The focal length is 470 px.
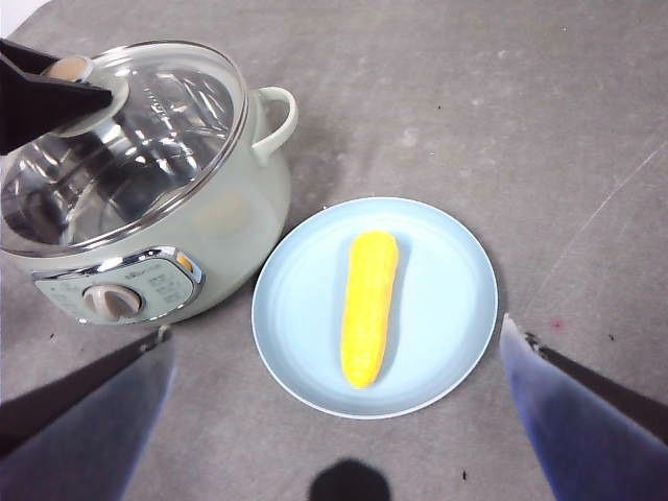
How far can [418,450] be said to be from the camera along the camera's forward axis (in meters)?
0.338

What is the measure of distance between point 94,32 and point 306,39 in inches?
15.88

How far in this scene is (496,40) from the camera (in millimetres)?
580

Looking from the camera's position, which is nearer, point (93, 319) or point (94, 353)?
point (93, 319)

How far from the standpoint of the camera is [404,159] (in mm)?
501

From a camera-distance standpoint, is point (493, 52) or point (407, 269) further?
point (493, 52)

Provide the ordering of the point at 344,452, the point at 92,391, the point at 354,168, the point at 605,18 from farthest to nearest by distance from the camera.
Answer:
1. the point at 605,18
2. the point at 354,168
3. the point at 344,452
4. the point at 92,391

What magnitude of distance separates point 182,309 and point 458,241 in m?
0.241

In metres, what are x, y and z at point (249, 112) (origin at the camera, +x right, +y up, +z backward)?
(-0.074, 0.110, -0.377)

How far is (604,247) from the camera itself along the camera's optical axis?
0.397 metres

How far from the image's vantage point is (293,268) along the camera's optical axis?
435 millimetres

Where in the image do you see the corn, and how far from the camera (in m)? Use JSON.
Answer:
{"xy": [368, 307], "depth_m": 0.366}

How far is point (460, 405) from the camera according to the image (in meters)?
0.349

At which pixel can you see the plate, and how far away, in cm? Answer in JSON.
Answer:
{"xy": [443, 313], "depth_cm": 38.8}

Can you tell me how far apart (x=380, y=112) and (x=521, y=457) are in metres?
0.387

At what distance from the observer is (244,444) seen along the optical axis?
1.193 feet

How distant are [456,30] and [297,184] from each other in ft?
0.992

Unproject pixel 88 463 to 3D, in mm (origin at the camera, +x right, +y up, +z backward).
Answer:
(-48, -41, -89)

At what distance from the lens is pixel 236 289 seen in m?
0.419
